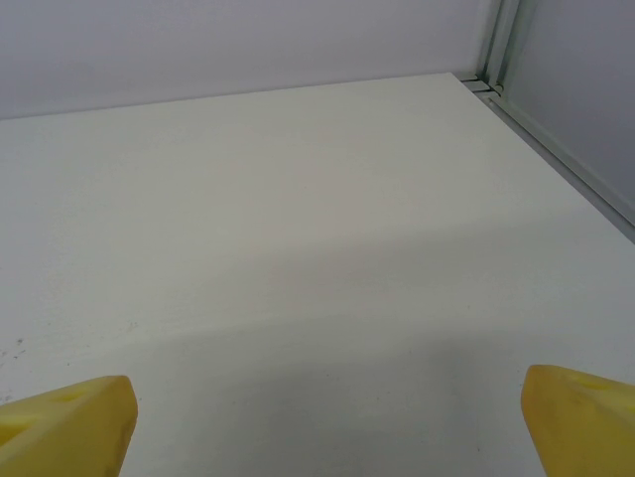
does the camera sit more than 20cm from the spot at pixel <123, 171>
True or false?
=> true
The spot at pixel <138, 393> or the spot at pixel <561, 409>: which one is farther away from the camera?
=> the spot at pixel <138, 393>
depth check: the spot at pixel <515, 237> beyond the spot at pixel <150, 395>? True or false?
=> true
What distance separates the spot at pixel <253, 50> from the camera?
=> roughly 37.6cm
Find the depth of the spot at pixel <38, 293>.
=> roughly 21.4cm
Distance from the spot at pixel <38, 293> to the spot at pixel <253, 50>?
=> roughly 28.4cm
